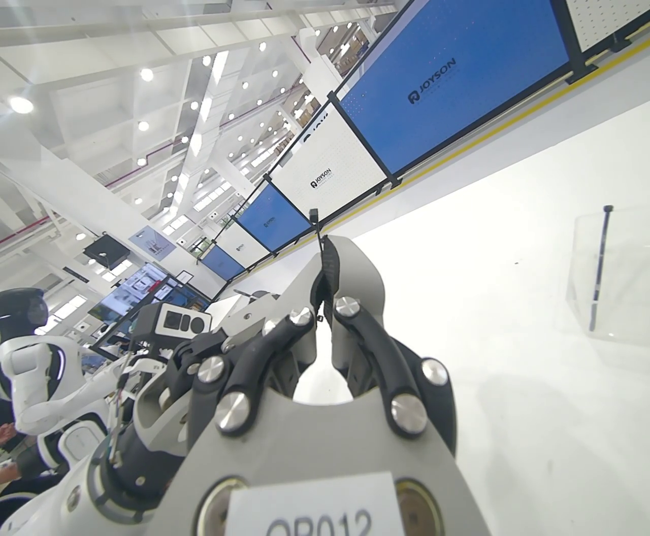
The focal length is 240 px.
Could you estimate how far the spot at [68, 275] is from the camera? approx. 17.2 feet
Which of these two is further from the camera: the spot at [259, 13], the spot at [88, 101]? the spot at [259, 13]
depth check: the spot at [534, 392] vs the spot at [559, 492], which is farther the spot at [534, 392]
